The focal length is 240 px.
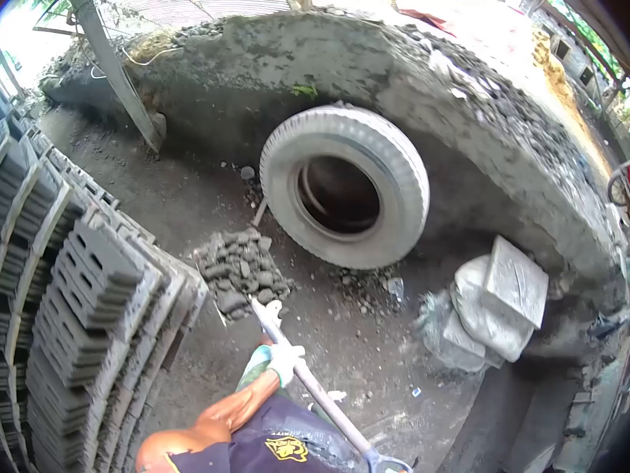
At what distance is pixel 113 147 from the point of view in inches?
53.82

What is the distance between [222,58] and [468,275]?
1509 millimetres

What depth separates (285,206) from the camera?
1.132 meters

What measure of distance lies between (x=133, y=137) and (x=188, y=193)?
2.635 ft

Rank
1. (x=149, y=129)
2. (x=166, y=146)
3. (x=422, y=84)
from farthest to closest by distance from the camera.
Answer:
(x=166, y=146), (x=149, y=129), (x=422, y=84)

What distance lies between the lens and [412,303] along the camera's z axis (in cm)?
119.7

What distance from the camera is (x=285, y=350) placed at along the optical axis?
22.80 inches

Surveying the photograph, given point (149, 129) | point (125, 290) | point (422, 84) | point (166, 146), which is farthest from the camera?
point (166, 146)

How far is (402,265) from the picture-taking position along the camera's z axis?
4.011 ft

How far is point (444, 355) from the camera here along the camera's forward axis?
109.9cm

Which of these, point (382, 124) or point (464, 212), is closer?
point (382, 124)

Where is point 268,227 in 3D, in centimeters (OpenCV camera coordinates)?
(-25.8, -5.1, 132.3)

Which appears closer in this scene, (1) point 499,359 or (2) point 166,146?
(1) point 499,359

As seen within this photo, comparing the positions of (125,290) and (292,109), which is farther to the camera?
(292,109)

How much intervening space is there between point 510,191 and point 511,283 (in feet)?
1.345

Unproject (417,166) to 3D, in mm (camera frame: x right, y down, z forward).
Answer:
(364, -246, 776)

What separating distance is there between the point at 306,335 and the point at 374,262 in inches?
20.33

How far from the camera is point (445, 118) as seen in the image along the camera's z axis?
0.728 meters

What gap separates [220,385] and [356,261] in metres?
0.988

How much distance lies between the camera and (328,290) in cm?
126.5

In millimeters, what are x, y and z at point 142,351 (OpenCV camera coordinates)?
(-691, 466, 710)

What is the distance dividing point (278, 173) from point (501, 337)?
1328 millimetres

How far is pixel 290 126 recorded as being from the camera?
0.842 meters
